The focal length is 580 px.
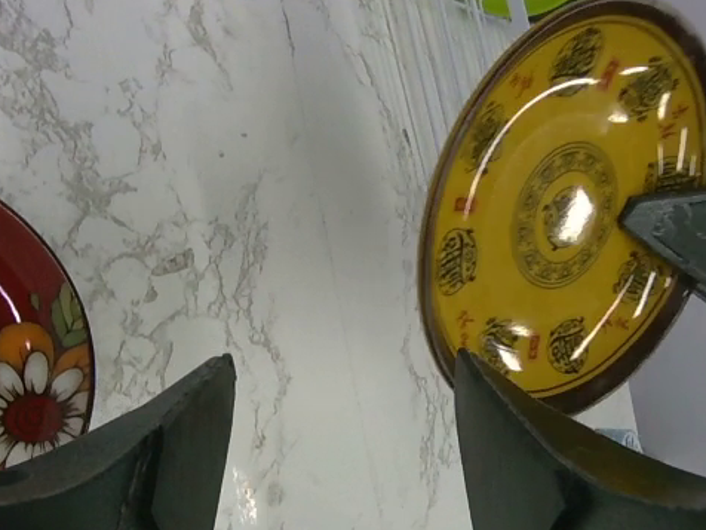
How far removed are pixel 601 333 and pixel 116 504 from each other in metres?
0.213

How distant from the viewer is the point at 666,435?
31.21 inches

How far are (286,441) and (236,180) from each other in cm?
15.0

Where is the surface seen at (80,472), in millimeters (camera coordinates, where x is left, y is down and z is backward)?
(36, 27, -75)

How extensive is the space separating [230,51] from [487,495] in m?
0.307

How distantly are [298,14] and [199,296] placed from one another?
213mm

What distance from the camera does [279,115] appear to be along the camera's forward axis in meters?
0.367

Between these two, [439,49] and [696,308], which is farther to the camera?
[696,308]

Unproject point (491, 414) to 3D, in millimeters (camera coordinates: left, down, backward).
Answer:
(-26, 28, -107)

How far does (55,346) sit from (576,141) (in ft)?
0.706

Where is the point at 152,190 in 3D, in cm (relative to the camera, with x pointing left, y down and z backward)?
(10.0, -3.7, -29.0)

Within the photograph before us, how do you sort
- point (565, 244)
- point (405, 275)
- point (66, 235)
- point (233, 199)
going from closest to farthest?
point (565, 244), point (66, 235), point (233, 199), point (405, 275)

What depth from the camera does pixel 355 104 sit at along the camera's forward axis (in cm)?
42.6

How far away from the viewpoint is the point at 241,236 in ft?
1.070

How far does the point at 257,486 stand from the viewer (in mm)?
303

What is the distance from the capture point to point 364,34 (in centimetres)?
45.0

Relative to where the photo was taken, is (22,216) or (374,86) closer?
(22,216)

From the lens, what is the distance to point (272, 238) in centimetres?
34.3

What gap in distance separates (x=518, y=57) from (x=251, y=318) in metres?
0.201

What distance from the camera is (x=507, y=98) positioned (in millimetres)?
186

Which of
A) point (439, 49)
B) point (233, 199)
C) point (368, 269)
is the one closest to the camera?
point (233, 199)

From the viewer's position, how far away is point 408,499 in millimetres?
390

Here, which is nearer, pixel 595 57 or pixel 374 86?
pixel 595 57
